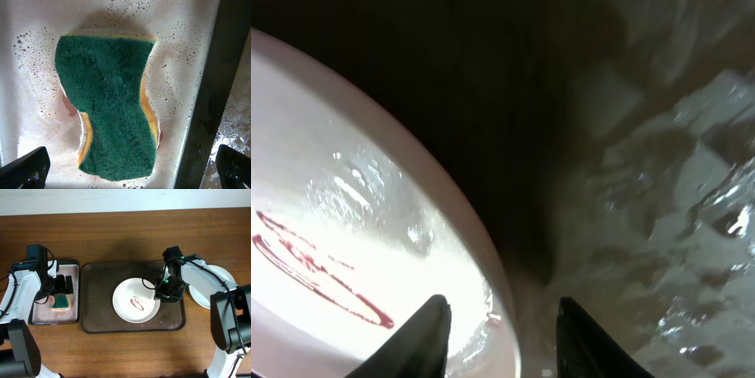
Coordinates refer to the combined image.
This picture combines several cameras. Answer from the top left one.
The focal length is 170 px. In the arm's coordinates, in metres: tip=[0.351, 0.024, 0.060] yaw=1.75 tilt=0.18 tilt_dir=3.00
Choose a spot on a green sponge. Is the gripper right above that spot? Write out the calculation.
Green sponge: pixel (109, 105)
Spot straight below the gripper: (129, 127)
Gap right in the image ~ -0.014 m
Gap up in the image ~ 0.018 m
Image right, in the arm's axes = (cos(yaw), sin(yaw)) = (cos(1.75), sin(1.75)) = (-0.178, 0.984)
Image up, in the arm's axes = (-sin(yaw), cos(yaw)) = (-0.984, -0.178)
Move = gap right * image right + gap up * image up = -0.014 * (-0.178, 0.984) + 0.018 * (-0.984, -0.178) = (-0.015, -0.017) m
New position = tip + move = (0.351, 0.024) + (-0.015, -0.017) = (0.336, 0.007) m
Distance to move = sqrt((-0.015)**2 + (-0.017)**2) = 0.023 m
Lined up (within 0.02 m)? 0.023 >= 0.02, so no
